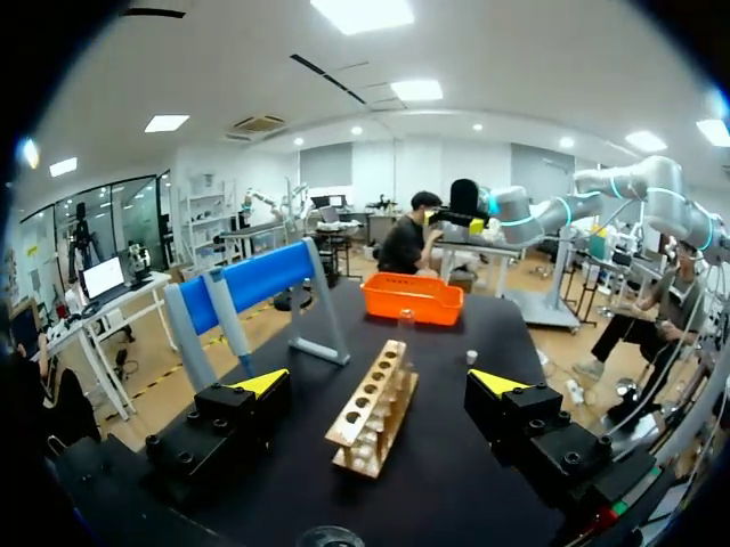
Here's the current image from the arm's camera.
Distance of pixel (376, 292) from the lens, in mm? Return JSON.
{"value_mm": 684}
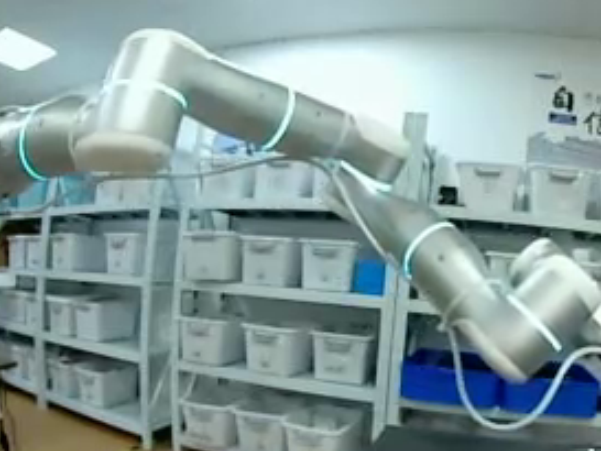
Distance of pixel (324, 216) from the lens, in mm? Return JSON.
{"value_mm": 2533}
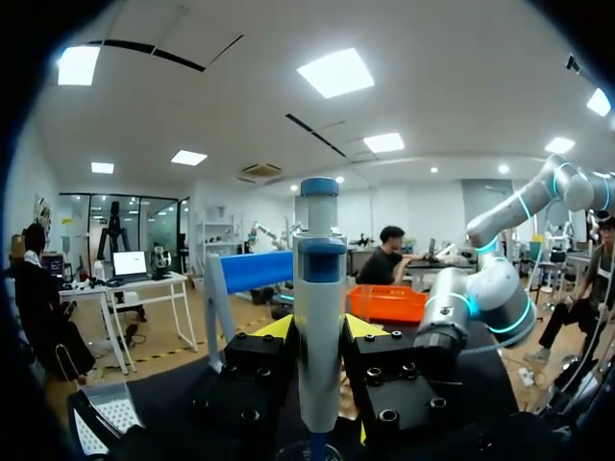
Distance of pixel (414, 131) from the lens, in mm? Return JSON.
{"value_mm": 2553}
